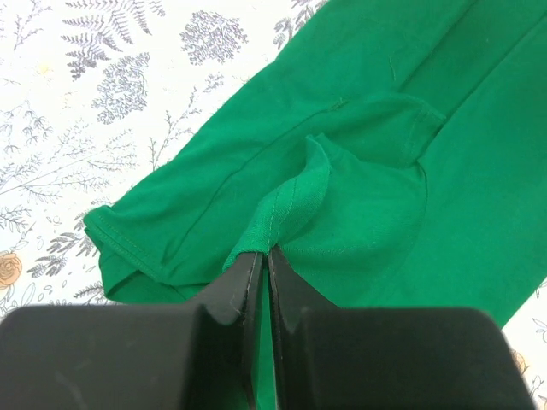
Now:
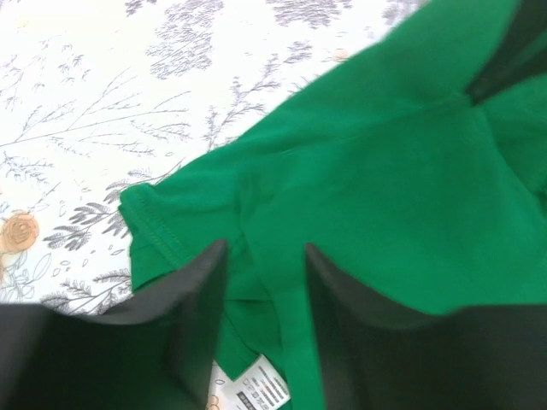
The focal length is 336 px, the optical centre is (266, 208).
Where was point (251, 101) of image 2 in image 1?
[181, 126]
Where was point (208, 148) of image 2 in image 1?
[153, 169]
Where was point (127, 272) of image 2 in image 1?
[100, 284]
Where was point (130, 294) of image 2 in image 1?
[106, 301]
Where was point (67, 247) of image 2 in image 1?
[47, 274]
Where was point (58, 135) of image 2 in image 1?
[29, 184]
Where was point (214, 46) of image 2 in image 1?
[146, 90]
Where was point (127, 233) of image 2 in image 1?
[97, 251]
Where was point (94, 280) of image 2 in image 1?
[74, 296]
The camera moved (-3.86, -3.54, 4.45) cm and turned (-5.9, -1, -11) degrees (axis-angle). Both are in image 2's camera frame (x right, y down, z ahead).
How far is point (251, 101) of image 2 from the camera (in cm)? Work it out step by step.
In image 1: (181, 126)
Lens distortion: small
Corrected for the turn = (181, 126) rotated by (5.9, 1, 11) degrees = (205, 74)
Shift in x = 205 - 251 = -46 px
Pixels from centre = 205 - 266 = -61 px
Depth = (focal length * move right - pixels from centre * move ahead) / shift = (336 * (-3.86) - (-61) * 4.45) / (-46) = (-1296.96 - (-271.45)) / (-46) = -1025.51 / (-46) = 22.3 cm
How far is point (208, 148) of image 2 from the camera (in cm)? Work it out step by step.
In image 1: (153, 169)
Lens distortion: small
Corrected for the turn = (153, 169) rotated by (5.9, 1, 11) degrees = (170, 113)
Shift in x = 170 - 208 = -38 px
Pixels from centre = 170 - 266 = -96 px
Depth = (focal length * move right - pixels from centre * move ahead) / shift = (336 * (-3.86) - (-96) * 4.45) / (-38) = (-1296.96 - (-427.2)) / (-38) = -869.76 / (-38) = 22.9 cm
